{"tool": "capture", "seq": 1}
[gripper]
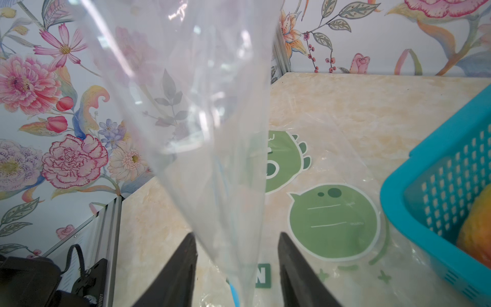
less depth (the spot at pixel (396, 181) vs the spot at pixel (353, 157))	The spot at pixel (396, 181)
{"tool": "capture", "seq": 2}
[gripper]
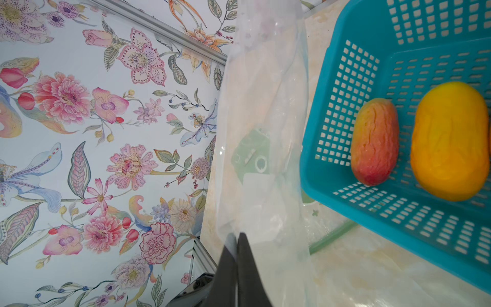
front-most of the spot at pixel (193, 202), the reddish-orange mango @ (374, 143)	The reddish-orange mango @ (374, 143)
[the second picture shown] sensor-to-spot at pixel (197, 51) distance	67.2 centimetres
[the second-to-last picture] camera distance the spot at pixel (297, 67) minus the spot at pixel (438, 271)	47.7 centimetres
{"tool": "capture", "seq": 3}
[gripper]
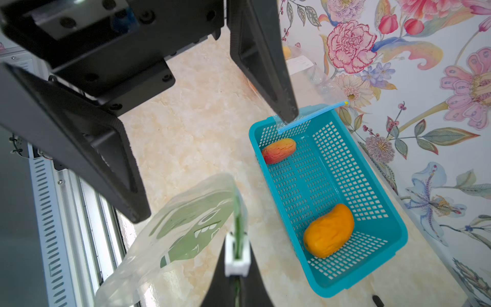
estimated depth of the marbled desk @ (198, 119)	52.3 centimetres
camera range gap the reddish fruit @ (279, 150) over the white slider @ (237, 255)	38.6 centimetres
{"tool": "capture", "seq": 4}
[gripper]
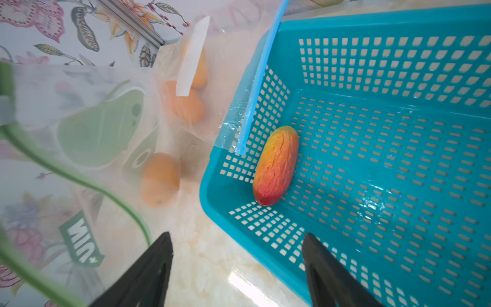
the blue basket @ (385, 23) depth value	17.1 centimetres
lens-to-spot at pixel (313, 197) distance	25.7 centimetres
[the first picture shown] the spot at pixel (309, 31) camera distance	52.6 centimetres
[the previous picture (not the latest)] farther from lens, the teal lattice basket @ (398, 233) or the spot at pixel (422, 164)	The spot at pixel (422, 164)
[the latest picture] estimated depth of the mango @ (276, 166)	24.6 centimetres
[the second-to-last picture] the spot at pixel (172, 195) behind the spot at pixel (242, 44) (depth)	31.8 centimetres
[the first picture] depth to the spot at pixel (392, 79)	37.7 centimetres
